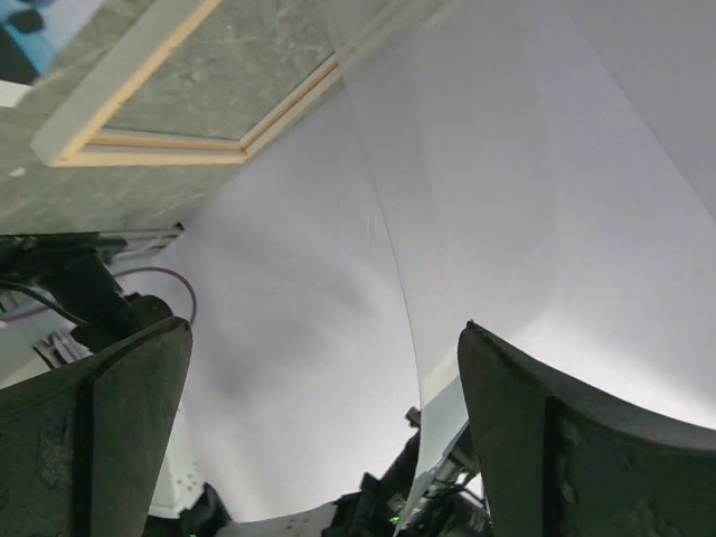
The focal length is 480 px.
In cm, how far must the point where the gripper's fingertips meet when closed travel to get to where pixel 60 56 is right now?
23.1

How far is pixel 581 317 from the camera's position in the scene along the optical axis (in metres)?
0.835

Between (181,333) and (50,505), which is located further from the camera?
(181,333)

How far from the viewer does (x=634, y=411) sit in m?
0.083

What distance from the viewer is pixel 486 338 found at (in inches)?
4.93

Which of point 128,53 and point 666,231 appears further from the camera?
point 666,231

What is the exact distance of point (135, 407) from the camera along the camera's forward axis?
10.8 cm

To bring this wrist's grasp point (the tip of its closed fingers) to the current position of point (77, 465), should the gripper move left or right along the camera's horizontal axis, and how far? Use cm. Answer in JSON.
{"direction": "left", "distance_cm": 3.9}

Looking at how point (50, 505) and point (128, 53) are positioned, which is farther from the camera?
point (128, 53)

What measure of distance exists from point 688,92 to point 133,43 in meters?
0.769

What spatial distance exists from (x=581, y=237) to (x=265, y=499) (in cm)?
72.0

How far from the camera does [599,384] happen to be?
33.38 inches

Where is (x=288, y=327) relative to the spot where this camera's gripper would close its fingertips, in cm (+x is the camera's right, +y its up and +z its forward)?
(-11.0, -8.3, 68.6)

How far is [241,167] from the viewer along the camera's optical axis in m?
0.732

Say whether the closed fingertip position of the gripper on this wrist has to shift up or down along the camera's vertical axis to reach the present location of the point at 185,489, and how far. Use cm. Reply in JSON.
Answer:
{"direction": "down", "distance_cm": 24.5}

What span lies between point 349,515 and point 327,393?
340mm

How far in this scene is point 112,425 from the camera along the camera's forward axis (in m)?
0.097

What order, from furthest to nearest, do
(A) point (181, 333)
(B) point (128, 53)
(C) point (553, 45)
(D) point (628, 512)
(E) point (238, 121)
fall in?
(C) point (553, 45) > (E) point (238, 121) > (B) point (128, 53) > (A) point (181, 333) > (D) point (628, 512)

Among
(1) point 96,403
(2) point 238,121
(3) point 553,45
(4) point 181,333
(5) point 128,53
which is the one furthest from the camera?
(3) point 553,45

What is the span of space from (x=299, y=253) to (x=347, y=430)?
324mm

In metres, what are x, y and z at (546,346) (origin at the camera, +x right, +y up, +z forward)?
(0.324, -0.134, 0.840)

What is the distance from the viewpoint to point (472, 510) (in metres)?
0.476

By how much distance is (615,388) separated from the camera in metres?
0.849

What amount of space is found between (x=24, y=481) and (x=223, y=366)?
806 mm

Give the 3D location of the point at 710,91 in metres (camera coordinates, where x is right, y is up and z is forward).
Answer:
(0.507, 0.255, 0.706)

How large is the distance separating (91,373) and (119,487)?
27 millimetres

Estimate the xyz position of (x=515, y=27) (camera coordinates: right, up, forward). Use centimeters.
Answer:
(25.3, 38.9, 78.5)
